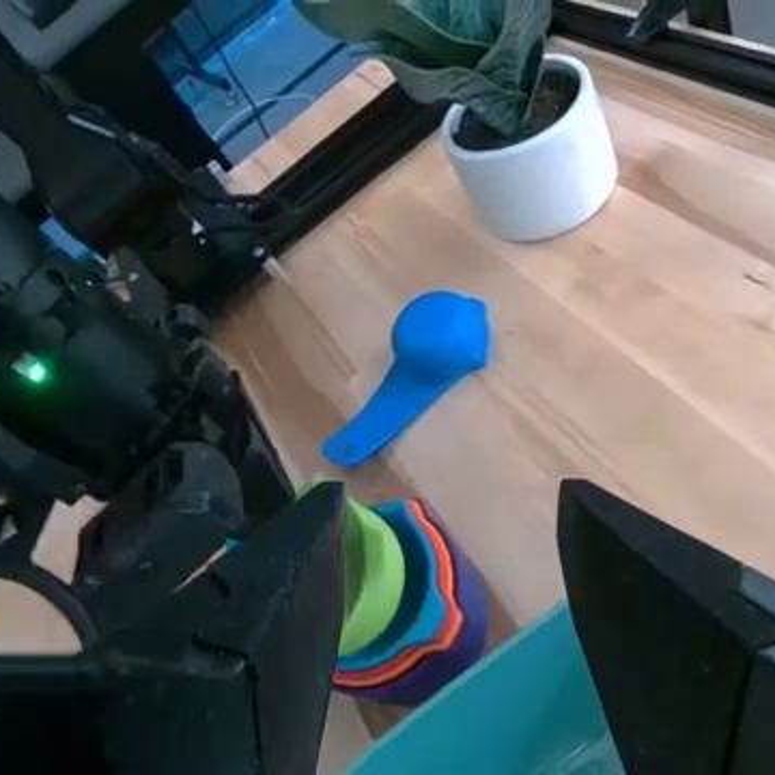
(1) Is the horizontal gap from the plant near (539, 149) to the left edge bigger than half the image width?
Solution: yes
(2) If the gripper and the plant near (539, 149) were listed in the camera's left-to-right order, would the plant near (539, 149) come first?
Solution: no
